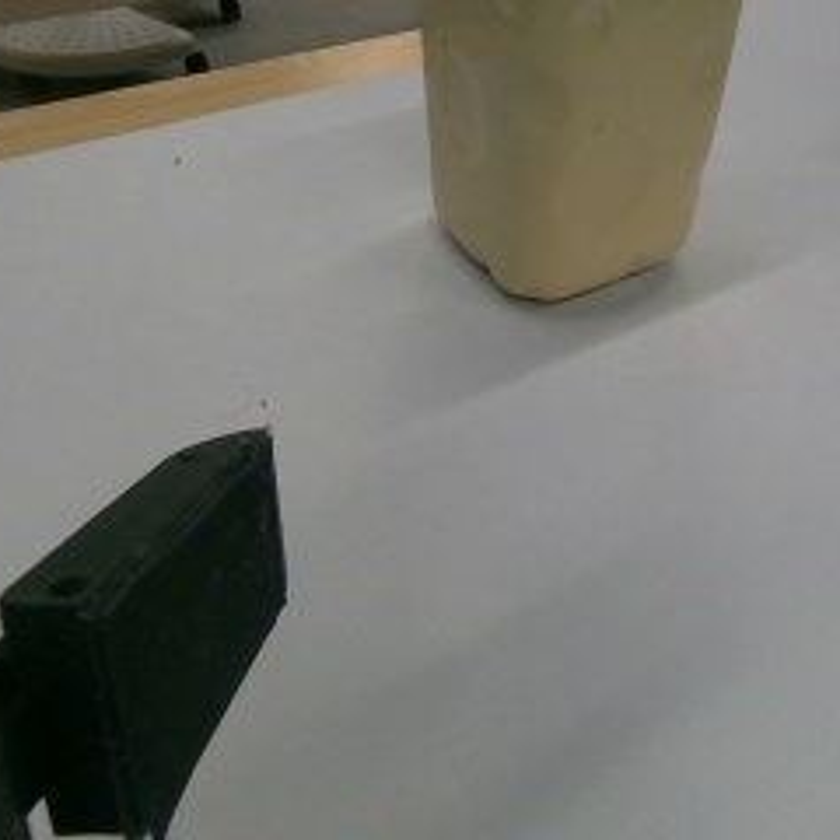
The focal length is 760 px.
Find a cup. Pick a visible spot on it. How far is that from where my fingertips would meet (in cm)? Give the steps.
Where the fingertips would meet: pixel (586, 471), depth ≈ 11.4 cm
Cup: pixel (575, 134), depth ≈ 22.1 cm
Ahead = object depth − fingertip depth = 22.1 − 11.4 = 10.7 cm
Right of the fingertips ≈ 0.6 cm
Down from the fingertips ≈ -9.1 cm
Total distance = √(ahead² + right² + down²) = √(10.7² + 0.6² + (-9.1)²) = 14.1 cm
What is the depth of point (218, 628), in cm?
8.2
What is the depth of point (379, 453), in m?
0.227
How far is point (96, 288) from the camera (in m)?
0.274
